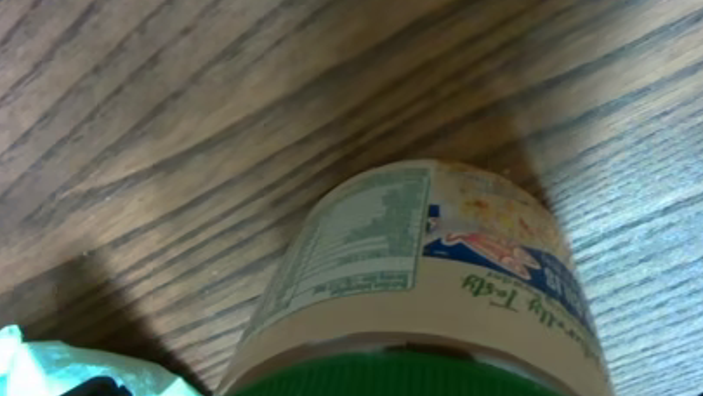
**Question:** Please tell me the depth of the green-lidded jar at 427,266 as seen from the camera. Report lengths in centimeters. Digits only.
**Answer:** 8.0

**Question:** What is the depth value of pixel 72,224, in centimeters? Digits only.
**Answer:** 14.9

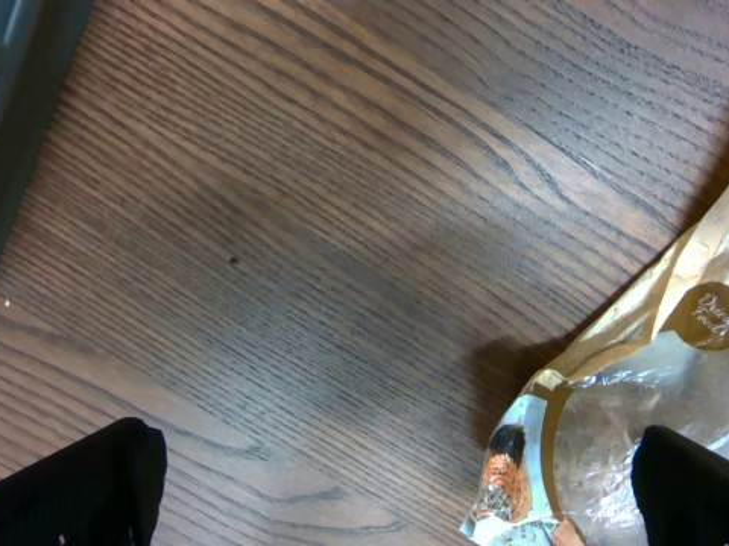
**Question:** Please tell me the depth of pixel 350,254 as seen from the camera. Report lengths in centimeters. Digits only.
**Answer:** 19.0

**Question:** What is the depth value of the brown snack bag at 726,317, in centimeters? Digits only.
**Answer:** 15.4

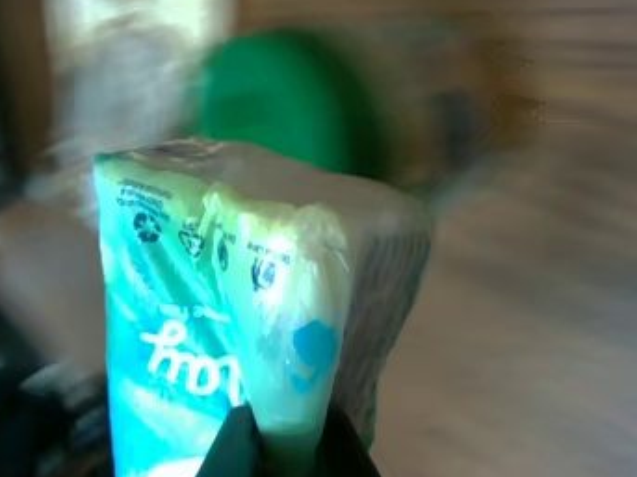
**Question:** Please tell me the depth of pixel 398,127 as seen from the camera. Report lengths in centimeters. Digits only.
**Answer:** 15.8

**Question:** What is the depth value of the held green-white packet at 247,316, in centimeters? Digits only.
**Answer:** 8.4

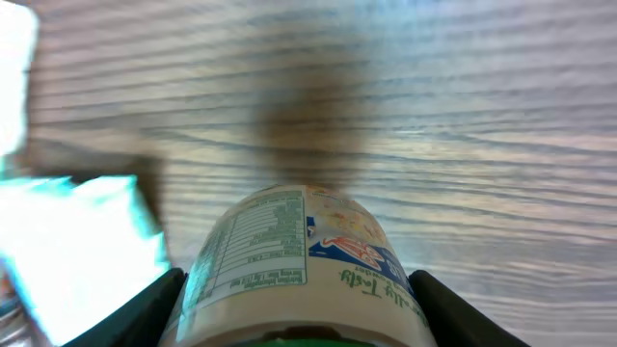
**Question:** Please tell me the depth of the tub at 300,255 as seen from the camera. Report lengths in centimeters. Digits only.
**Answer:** 7.1

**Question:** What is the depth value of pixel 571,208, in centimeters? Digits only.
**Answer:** 15.1

